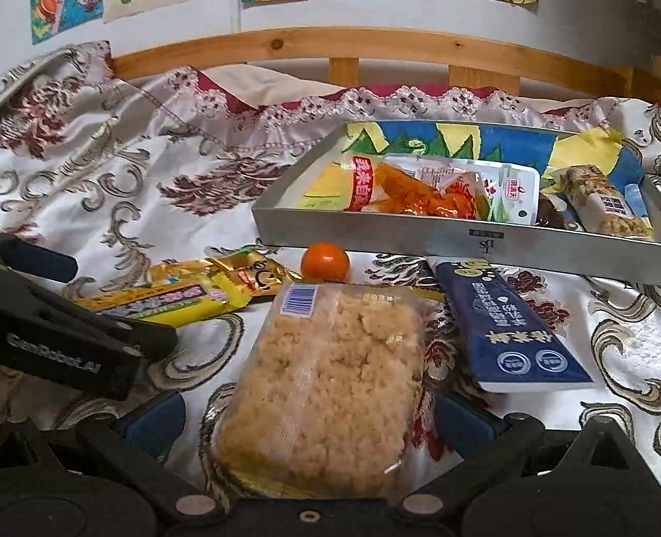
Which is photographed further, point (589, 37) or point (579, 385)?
point (589, 37)

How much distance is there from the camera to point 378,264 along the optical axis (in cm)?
27.9

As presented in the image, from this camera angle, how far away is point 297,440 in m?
0.137

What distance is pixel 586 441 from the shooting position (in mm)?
67

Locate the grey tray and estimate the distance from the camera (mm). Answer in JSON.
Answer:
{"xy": [471, 249], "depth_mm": 255}

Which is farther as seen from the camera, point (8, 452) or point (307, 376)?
point (307, 376)

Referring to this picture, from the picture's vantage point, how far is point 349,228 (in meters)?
0.285

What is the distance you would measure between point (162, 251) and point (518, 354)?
280 millimetres

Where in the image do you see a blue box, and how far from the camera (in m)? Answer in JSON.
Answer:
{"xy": [507, 325], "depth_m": 0.145}

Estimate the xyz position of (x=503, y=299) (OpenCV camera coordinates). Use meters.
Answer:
(0.082, 0.013, 0.170)

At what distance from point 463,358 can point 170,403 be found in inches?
4.87

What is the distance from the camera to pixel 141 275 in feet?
0.897

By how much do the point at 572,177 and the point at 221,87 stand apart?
0.472 metres

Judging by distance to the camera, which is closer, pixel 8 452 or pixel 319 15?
pixel 8 452

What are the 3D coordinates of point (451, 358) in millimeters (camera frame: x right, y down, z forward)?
(55, 39, 165)

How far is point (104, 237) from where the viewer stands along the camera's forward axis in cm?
32.1

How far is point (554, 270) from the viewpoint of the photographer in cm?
23.7

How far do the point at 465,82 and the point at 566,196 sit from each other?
0.315m

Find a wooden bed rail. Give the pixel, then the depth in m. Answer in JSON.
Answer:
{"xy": [357, 51], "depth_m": 0.541}

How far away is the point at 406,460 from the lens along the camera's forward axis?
0.129 meters
